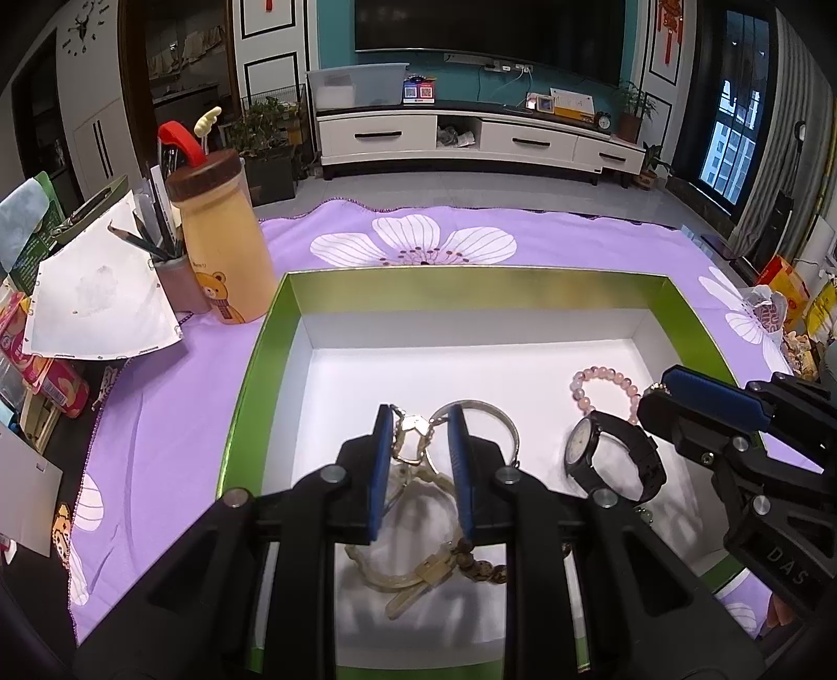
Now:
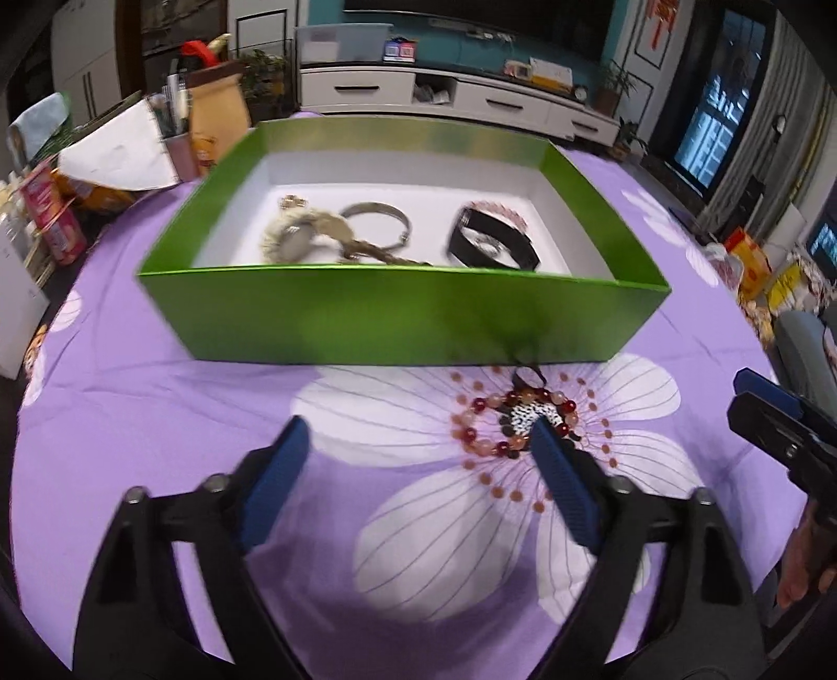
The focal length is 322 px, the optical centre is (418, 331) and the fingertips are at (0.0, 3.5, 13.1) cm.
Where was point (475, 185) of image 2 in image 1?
[573, 337]
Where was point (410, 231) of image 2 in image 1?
[518, 447]
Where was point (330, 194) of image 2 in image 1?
[399, 372]
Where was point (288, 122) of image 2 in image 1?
[326, 273]
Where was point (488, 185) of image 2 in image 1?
[588, 334]
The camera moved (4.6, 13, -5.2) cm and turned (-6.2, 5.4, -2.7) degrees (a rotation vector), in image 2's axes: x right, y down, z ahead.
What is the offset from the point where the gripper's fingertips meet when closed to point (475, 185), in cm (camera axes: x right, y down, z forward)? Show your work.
Same point in image 1: (573, 337)
Lens distortion: too large to triangulate
Depth ≈ 29.7 cm
Right of the camera ≈ 5.7 cm
Down from the camera ≈ -14.7 cm
Offset = (right, down, depth) − fingertips = (5.7, -14.7, 29.7) − (0.0, 3.5, 13.1) = (5.7, -18.2, 16.6) cm
Between the fingers? no
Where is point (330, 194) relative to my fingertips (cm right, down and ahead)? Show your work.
Same point in image 1: (399, 372)
Lens distortion: too large to triangulate
Depth ≈ 27.2 cm
Right of the camera ≈ -8.1 cm
Down from the camera ≈ -12.8 cm
Offset = (right, down, depth) − fingertips = (-8.1, -12.8, 27.2) − (0.0, 3.5, 13.1) = (-8.1, -16.3, 14.1) cm
Between the fingers? no
